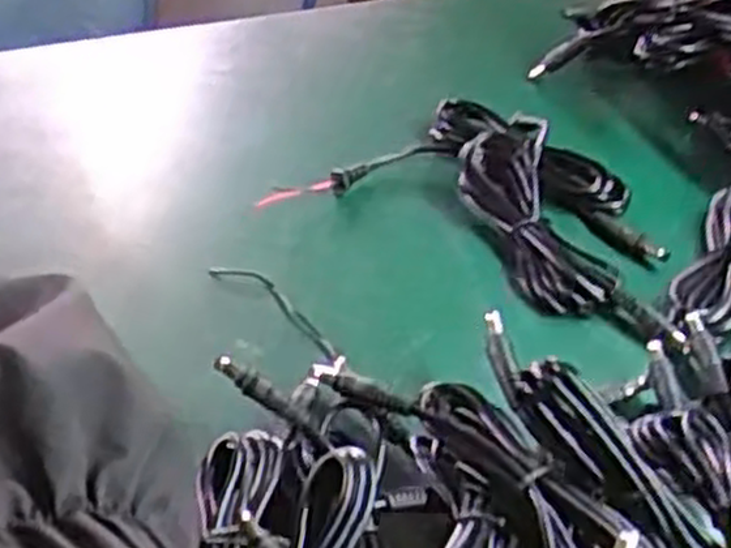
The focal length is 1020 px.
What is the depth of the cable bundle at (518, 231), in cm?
45.6
